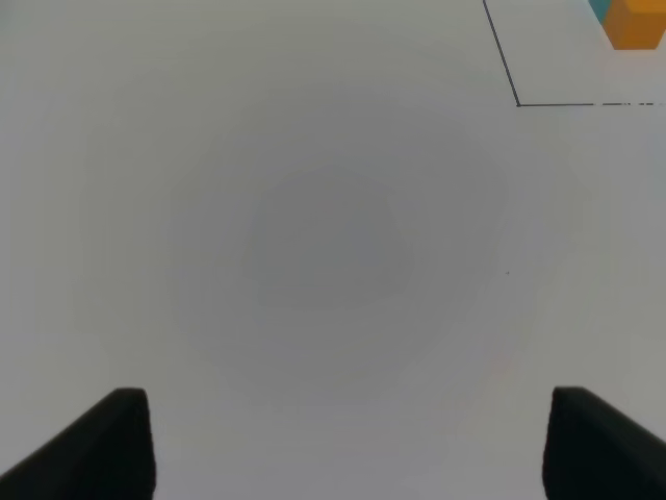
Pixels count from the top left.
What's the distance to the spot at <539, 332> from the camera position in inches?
15.7
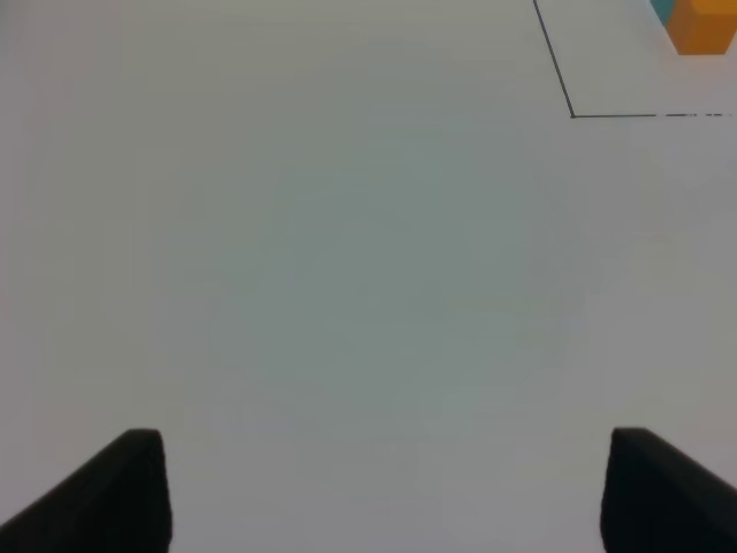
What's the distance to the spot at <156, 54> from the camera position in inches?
22.1
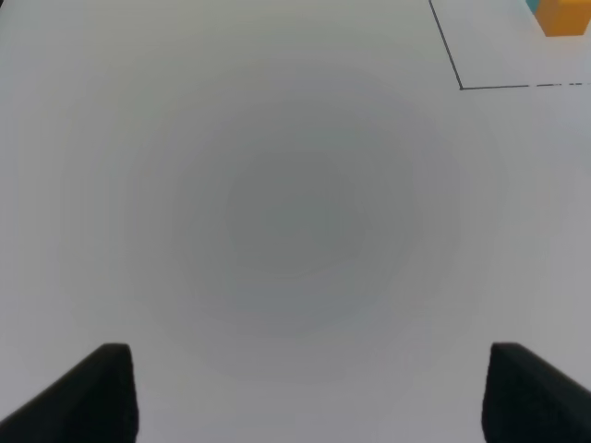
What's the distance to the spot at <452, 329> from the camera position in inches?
14.9
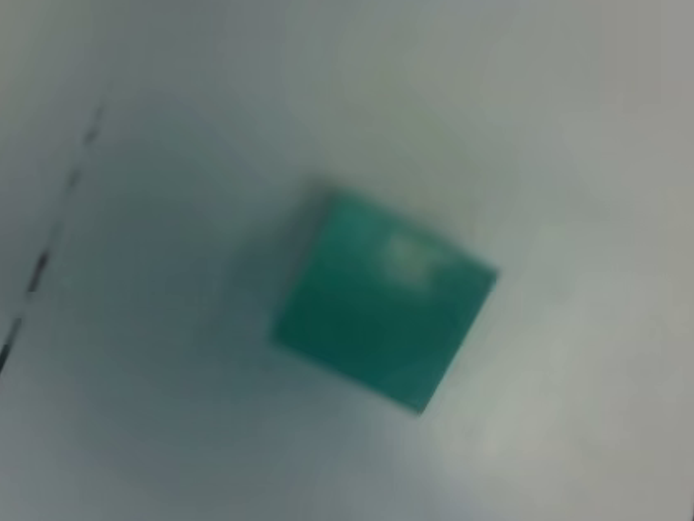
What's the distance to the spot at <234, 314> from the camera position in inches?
10.7
